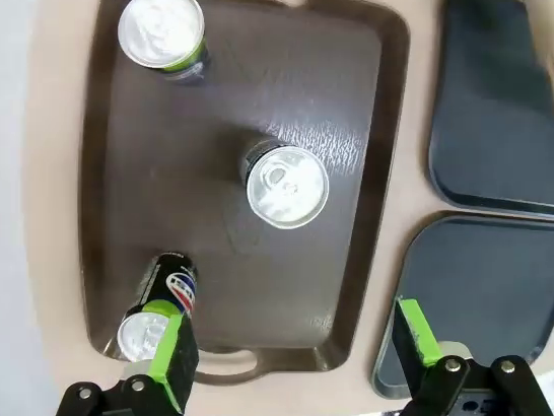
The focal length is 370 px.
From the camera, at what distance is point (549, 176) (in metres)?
0.389

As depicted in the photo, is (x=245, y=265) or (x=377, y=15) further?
(x=245, y=265)

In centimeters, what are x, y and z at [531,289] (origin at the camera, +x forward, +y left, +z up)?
(43.4, -36.6, -12.0)

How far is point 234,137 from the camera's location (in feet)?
1.079

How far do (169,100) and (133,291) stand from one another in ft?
0.637

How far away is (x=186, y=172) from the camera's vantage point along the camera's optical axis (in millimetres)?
331

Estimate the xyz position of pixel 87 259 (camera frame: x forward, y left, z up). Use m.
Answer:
(0.324, 0.184, -0.050)

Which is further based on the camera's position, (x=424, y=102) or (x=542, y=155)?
(x=542, y=155)

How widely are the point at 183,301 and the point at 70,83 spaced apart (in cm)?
22.7

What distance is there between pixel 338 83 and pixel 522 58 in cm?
24.2

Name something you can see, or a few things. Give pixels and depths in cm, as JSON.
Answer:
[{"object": "can lids", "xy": [286, 185], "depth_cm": 22.4}]

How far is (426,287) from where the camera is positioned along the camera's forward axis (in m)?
0.401

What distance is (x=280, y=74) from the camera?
320 millimetres

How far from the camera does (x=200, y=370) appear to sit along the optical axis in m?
0.388

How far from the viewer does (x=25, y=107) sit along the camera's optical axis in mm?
296

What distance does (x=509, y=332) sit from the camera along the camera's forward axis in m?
0.451

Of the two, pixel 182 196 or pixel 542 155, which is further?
pixel 542 155

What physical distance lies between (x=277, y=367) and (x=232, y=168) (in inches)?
8.73
